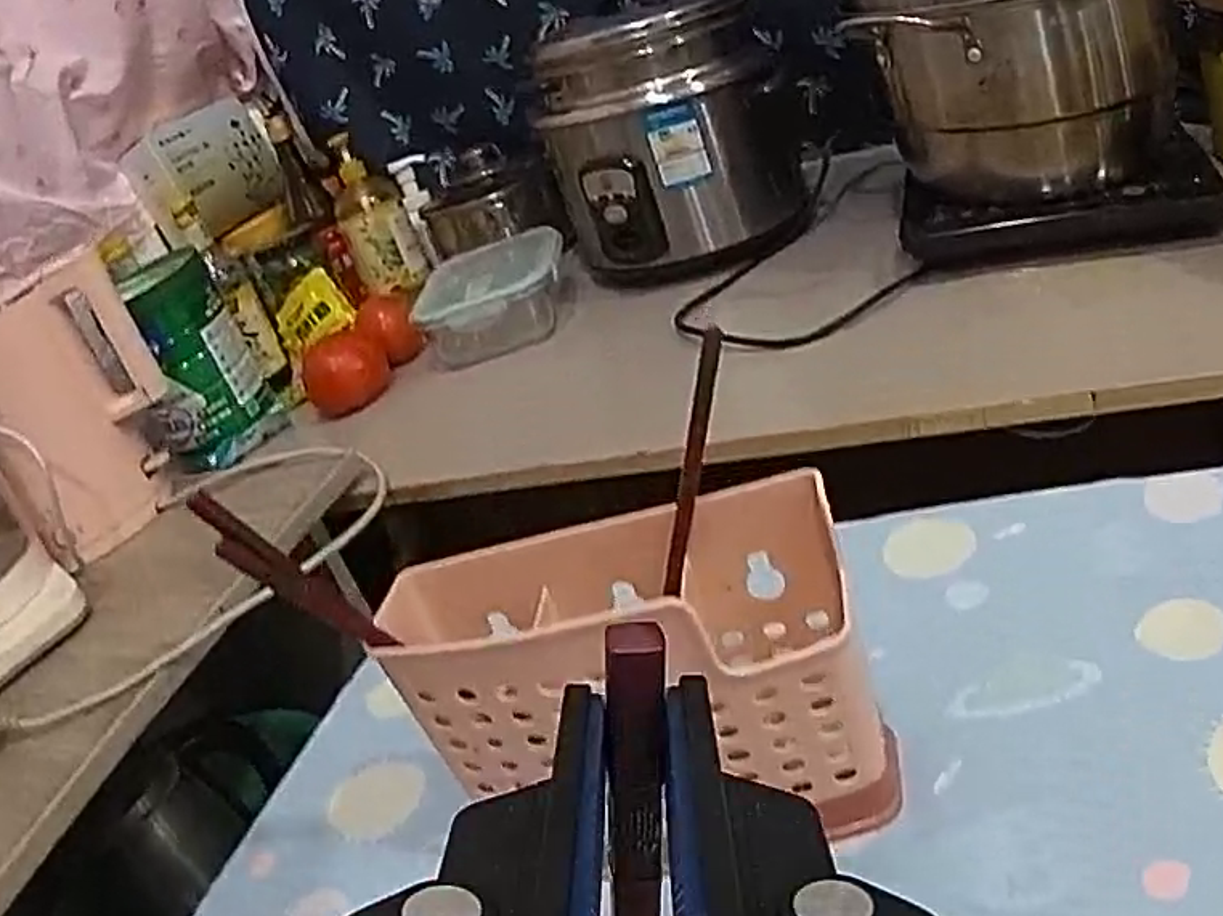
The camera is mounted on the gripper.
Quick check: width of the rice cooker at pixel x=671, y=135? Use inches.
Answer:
9.5 inches
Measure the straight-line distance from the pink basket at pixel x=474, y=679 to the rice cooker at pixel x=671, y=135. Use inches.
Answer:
25.1 inches
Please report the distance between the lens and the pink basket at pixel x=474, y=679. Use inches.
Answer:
14.8 inches
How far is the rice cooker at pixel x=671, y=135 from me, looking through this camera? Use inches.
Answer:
34.4 inches
